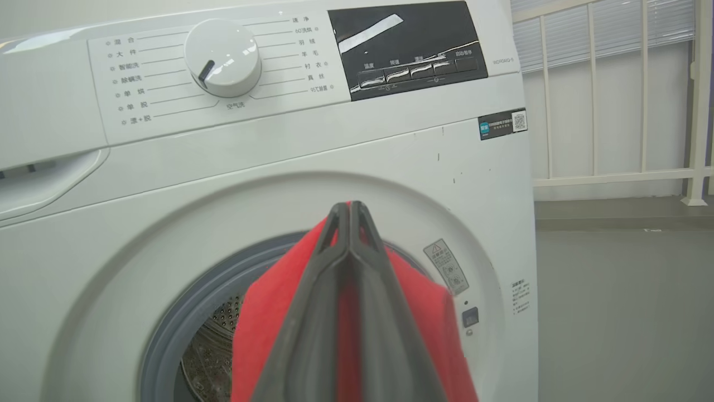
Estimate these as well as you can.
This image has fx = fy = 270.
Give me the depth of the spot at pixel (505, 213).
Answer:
318 millimetres
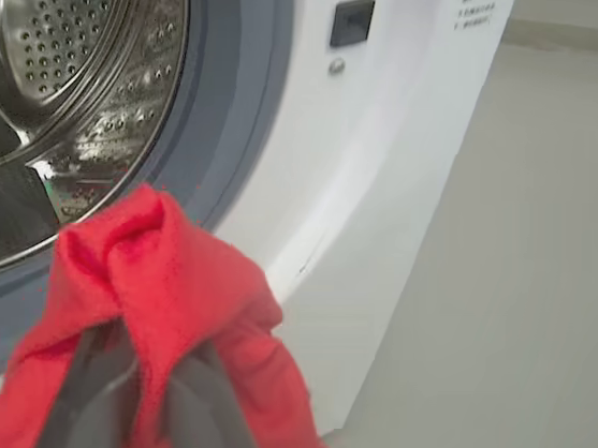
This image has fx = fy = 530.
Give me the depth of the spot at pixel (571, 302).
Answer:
849 millimetres
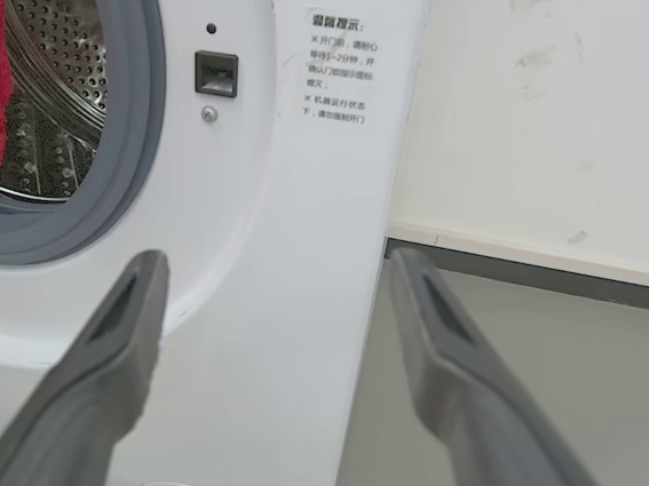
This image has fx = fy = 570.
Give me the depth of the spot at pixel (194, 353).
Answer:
371 millimetres
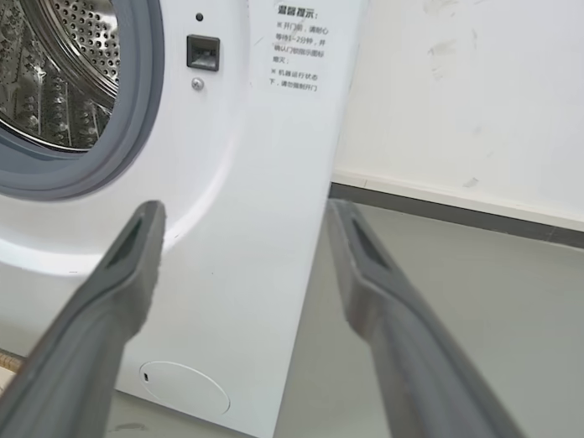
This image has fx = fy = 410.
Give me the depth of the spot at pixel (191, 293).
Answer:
383 millimetres
